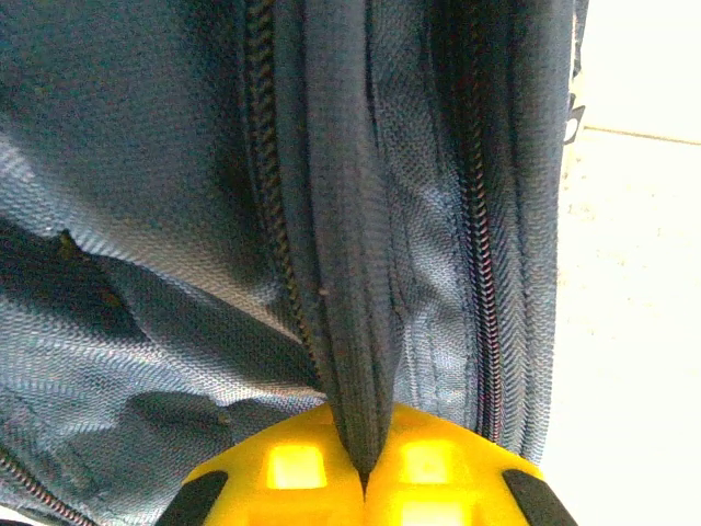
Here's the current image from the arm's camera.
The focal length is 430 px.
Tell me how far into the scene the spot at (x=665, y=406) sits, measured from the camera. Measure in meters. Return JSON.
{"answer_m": 0.590}
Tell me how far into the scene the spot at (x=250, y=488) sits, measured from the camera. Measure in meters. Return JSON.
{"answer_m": 0.060}
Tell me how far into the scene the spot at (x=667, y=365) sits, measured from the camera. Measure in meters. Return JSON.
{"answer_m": 0.599}
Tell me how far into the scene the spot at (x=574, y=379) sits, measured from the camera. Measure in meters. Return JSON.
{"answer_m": 0.650}
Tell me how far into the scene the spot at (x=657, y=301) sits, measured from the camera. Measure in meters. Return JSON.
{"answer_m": 0.622}
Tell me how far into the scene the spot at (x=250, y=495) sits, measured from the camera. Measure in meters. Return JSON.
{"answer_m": 0.059}
